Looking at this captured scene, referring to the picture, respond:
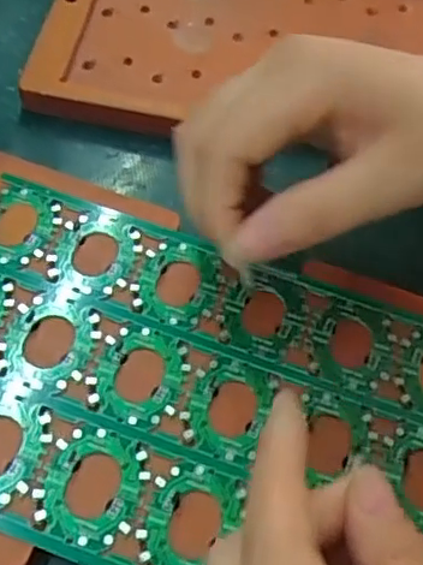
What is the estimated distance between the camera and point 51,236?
10.82 inches

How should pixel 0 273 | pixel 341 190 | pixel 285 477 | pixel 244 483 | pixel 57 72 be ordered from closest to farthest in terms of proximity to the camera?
1. pixel 285 477
2. pixel 341 190
3. pixel 244 483
4. pixel 0 273
5. pixel 57 72

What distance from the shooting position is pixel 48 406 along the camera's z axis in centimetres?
24.3

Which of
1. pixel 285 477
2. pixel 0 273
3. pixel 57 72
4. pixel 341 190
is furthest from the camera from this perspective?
pixel 57 72

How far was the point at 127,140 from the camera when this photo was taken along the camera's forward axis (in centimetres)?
32.9

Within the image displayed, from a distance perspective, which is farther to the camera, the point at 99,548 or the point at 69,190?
the point at 69,190

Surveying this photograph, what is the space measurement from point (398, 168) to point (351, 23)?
184 millimetres

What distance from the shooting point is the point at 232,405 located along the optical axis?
0.252 metres

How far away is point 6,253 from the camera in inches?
10.56

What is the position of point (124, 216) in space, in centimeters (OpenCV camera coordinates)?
(-3.5, -2.7, 28.2)

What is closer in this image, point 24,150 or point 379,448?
point 379,448

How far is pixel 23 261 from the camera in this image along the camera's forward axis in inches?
10.55

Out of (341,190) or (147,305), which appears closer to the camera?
(341,190)

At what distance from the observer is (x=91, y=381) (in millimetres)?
249

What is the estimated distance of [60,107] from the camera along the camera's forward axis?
1.040 feet

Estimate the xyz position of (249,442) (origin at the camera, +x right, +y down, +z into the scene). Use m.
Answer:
(0.013, 0.053, 0.245)

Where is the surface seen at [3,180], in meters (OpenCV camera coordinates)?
(-0.085, -0.042, 0.285)

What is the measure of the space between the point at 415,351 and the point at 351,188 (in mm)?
82

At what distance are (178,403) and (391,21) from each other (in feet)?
0.805

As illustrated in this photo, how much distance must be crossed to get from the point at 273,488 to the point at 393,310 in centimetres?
12.5

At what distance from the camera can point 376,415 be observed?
0.254 m

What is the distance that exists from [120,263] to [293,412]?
0.375 ft

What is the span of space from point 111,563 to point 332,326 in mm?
111
